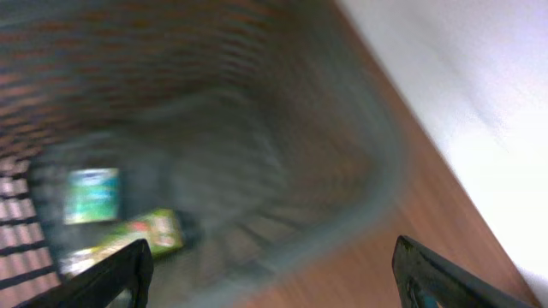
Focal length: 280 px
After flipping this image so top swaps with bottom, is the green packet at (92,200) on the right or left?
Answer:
left
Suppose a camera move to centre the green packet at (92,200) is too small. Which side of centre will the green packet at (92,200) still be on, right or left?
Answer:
left
